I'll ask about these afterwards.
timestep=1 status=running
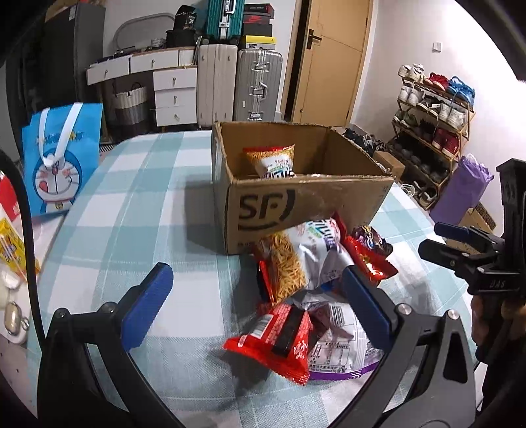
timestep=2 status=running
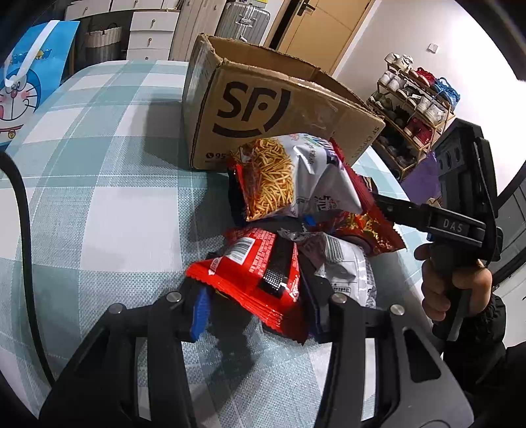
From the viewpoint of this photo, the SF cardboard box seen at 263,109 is 180 millimetres away.
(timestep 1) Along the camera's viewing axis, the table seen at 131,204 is 348 millimetres out.
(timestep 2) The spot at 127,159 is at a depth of 204 millimetres.
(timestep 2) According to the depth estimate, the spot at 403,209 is 229 millimetres from the camera.
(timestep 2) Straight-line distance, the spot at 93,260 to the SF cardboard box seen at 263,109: 210 millimetres.
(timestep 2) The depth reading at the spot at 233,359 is 126 millimetres.
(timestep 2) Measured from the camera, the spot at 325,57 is 2189 millimetres away.
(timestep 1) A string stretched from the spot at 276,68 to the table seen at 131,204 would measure 1971 millimetres.
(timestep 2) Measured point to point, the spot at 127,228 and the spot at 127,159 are 97 millimetres apart.
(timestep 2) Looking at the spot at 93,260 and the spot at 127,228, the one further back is the spot at 127,228.
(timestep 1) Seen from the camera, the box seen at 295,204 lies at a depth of 244 millimetres.
